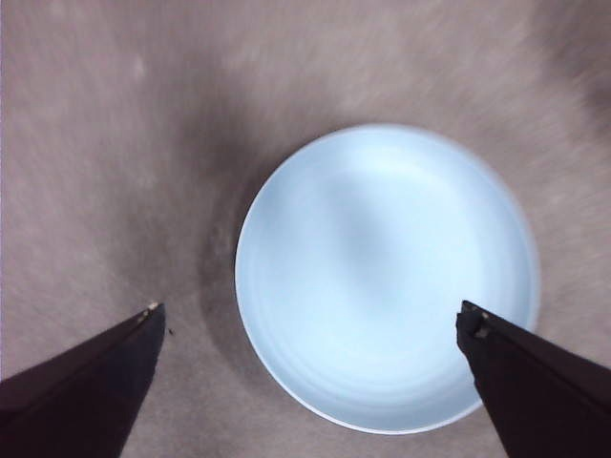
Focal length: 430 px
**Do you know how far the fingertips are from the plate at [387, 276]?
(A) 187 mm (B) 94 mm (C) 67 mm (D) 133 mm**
(A) 187 mm

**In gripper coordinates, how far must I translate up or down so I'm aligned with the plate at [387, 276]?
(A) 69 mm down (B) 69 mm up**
(A) 69 mm down

